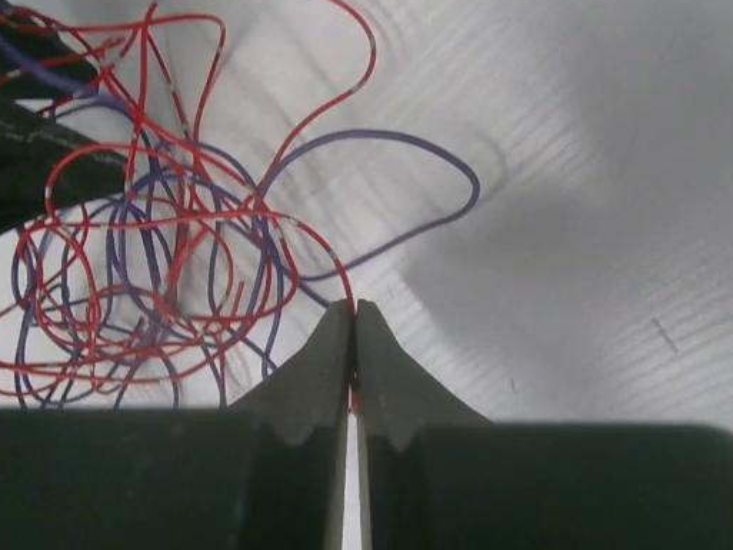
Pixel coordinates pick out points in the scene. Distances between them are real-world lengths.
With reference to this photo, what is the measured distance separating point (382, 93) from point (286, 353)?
93 mm

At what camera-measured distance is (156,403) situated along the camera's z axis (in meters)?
0.222

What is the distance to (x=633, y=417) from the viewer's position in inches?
6.18

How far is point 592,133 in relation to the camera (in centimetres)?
14.6

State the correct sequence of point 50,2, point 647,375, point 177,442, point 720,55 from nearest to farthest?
point 177,442 < point 720,55 < point 647,375 < point 50,2

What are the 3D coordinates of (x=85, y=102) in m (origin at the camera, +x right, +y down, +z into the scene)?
(-0.104, -0.064, 0.202)

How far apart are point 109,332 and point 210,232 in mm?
69

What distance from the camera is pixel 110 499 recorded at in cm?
3.1

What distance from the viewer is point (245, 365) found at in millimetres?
202

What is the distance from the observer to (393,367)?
3.98 inches

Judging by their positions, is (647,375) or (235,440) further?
(647,375)

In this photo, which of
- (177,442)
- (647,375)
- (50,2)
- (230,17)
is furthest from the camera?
(50,2)

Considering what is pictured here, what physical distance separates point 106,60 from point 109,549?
0.680ft

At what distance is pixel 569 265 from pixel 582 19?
0.064 m

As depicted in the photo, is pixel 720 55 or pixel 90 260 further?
pixel 90 260

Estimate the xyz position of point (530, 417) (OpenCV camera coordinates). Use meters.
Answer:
(0.049, 0.042, 0.168)

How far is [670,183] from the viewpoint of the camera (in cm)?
14.2

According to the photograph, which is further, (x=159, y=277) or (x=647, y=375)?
(x=159, y=277)

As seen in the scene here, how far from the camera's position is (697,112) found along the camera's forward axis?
13.7 cm

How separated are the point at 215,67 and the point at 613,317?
0.146m

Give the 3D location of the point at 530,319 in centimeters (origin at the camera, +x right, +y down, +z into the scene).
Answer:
(4.7, 1.3, 16.2)

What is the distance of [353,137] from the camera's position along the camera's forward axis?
0.170m

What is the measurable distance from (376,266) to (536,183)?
5.4 centimetres
